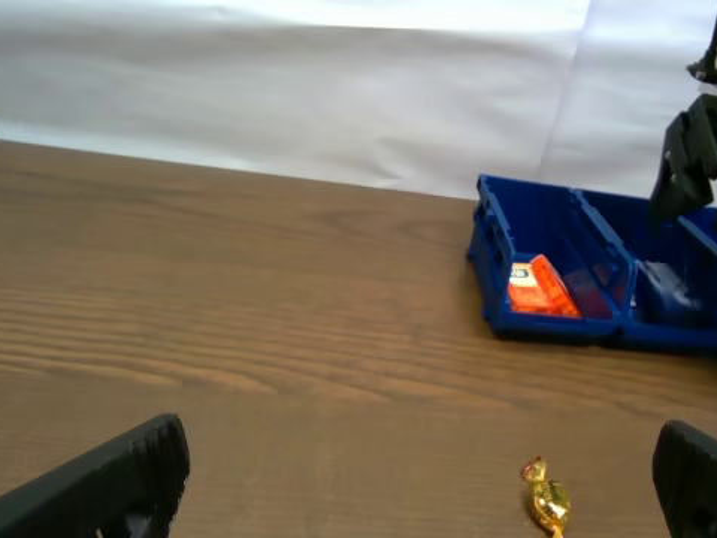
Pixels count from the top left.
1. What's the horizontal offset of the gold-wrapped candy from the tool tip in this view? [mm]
Right: 69 mm.
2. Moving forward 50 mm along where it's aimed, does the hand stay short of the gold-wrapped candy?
Yep.
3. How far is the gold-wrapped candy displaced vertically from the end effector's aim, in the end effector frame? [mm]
Down: 160 mm.
